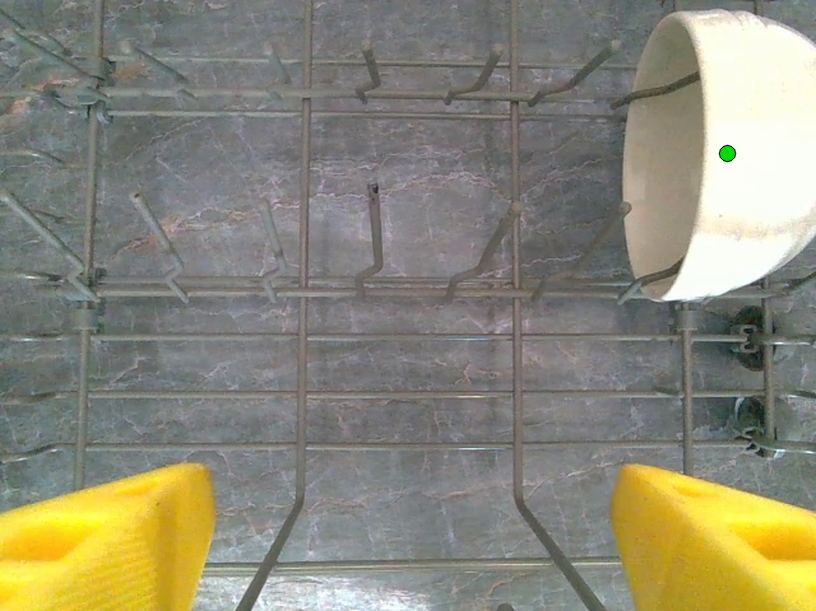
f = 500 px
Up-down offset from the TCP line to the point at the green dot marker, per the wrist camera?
Around 0.046 metres up, I think.
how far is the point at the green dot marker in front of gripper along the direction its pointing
Around 0.092 metres forward.
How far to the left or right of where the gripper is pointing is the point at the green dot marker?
About 0.099 metres to the right.
